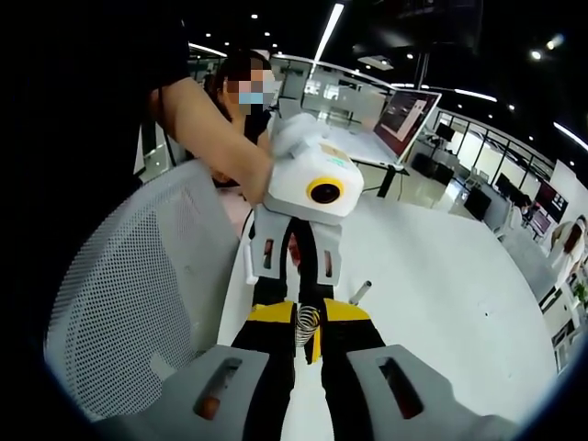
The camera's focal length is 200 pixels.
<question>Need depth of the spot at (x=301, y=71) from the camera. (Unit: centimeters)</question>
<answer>427.9cm.</answer>
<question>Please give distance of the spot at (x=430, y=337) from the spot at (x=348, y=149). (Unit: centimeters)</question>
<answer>49.9cm.</answer>
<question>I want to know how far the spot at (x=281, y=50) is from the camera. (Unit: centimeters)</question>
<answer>393.1cm.</answer>
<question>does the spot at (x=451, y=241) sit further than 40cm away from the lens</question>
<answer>Yes.</answer>
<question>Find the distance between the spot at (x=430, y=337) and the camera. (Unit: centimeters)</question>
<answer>24.4cm.</answer>
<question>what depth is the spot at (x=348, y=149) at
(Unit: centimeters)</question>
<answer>51.2cm.</answer>
